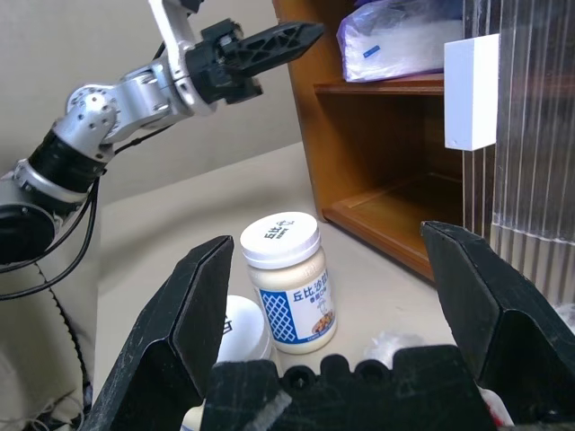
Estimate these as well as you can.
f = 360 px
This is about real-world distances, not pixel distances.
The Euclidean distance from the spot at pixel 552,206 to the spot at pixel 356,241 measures 20.7 cm.
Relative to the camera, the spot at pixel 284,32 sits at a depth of 27.9 cm.
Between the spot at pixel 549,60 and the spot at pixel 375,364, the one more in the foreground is the spot at pixel 375,364.
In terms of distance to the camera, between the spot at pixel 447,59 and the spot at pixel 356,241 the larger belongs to the spot at pixel 356,241.
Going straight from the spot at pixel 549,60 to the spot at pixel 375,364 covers 18.1 cm.
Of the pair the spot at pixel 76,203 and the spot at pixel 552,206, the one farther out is the spot at pixel 76,203.
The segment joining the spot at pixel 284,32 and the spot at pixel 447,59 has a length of 14.3 cm.
